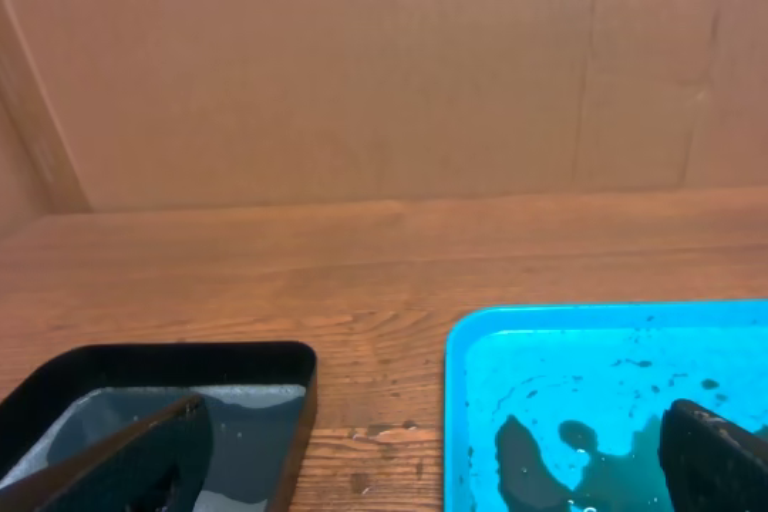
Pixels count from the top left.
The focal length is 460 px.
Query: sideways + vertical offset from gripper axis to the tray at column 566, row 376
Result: It's 9.2 cm right and 14.5 cm down in the gripper's frame.
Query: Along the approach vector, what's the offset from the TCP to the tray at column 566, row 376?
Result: 18.4 cm.
